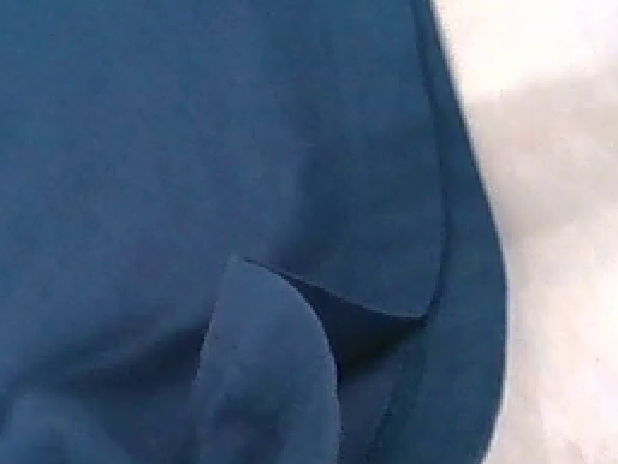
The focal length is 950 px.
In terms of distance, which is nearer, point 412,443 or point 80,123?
point 412,443

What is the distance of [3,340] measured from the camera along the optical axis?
0.29 meters

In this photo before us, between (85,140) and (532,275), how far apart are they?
0.483 ft

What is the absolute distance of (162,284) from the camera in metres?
0.28

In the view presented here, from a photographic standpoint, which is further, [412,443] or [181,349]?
[181,349]

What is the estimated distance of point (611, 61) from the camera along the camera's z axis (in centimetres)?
26.8

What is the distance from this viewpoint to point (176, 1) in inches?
12.35

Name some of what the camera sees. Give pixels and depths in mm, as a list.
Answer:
- cloth (270, 414): 241 mm

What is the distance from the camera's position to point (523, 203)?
264 mm

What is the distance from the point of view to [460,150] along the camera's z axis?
270mm

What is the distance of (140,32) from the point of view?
1.031ft

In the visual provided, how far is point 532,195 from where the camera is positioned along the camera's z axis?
0.866 feet

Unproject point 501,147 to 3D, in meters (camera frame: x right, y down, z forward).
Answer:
(0.052, -0.022, 0.270)

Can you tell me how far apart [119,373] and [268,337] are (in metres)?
0.07

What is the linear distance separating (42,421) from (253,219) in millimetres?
88

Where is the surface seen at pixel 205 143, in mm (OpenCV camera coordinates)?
(-32, -27, 295)

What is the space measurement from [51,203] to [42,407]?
0.07 meters

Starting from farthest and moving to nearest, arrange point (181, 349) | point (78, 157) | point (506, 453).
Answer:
point (78, 157) → point (181, 349) → point (506, 453)
